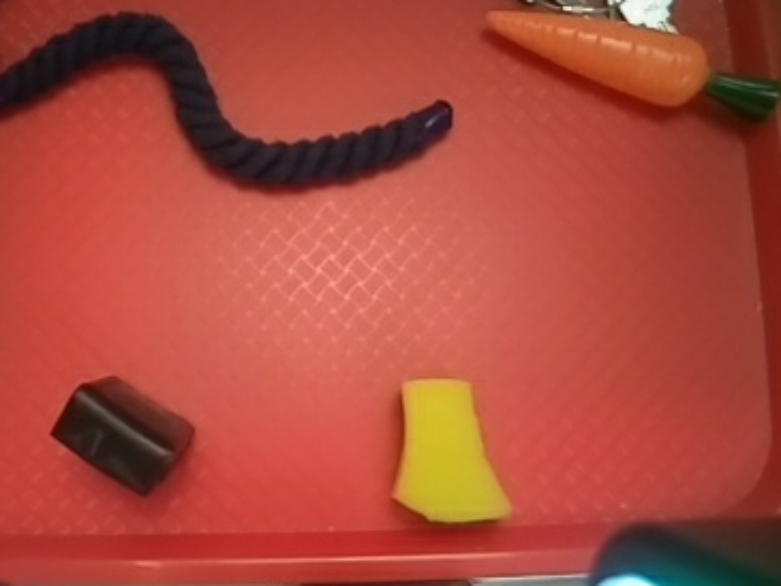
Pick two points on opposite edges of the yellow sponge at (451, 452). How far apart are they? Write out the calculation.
Real size ≈ 5.7 cm
Edges: (451, 379), (451, 522)
Size in pixels = 522 − 379 = 143 px
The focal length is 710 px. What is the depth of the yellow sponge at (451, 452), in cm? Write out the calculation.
Depth = focal length × real size ÷ size in pixels = 710 × 5.7 ÷ 143 = 28.3 cm
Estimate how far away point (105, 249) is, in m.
0.300
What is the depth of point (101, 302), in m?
0.298
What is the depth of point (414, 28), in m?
0.309
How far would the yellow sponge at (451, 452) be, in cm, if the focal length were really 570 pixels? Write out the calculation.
Depth = focal length × real size ÷ size in pixels = 570 × 5.7 ÷ 143 = 22.7 cm
